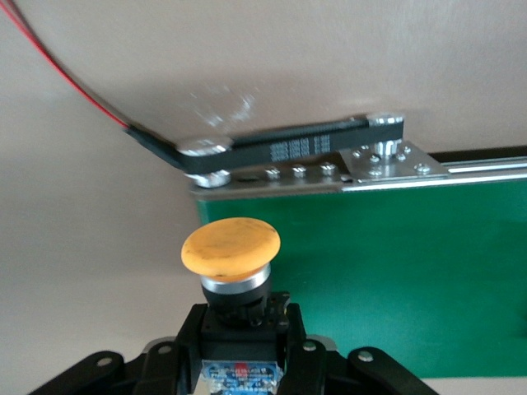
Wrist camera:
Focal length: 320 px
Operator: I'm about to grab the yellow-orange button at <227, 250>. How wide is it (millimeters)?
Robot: around 37 millimeters
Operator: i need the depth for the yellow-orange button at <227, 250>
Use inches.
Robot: around 4.7 inches
